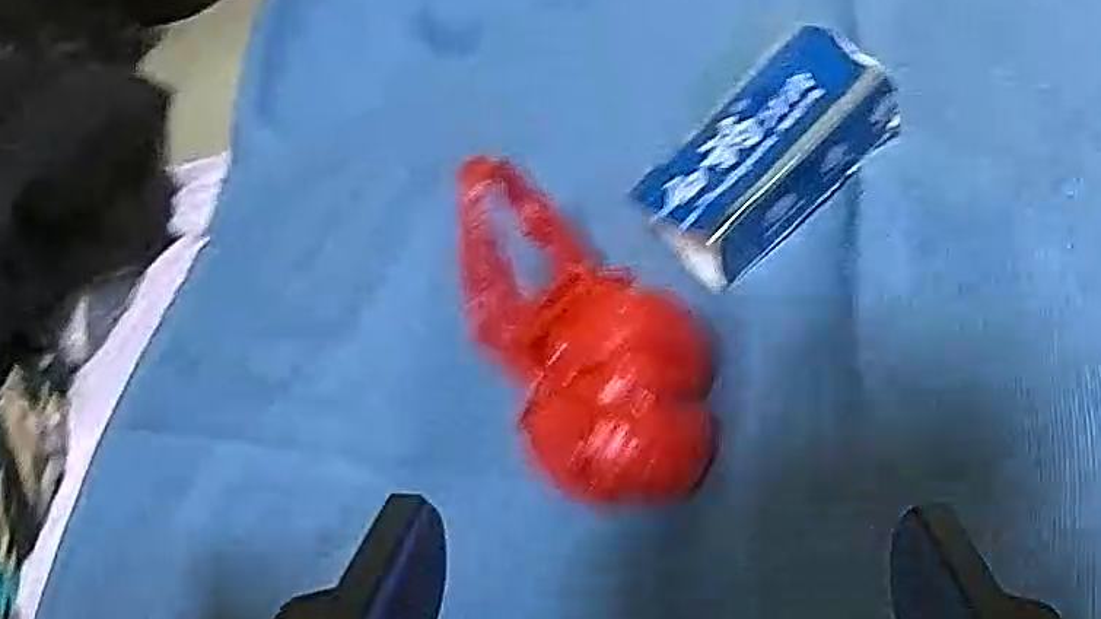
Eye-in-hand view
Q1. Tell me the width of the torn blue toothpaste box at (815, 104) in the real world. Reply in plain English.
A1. That'd be about 0.047 metres.

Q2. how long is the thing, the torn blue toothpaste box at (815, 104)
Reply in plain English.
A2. 0.086 metres, roughly.

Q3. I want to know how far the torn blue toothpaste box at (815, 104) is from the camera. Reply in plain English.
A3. I'd say 0.271 metres.

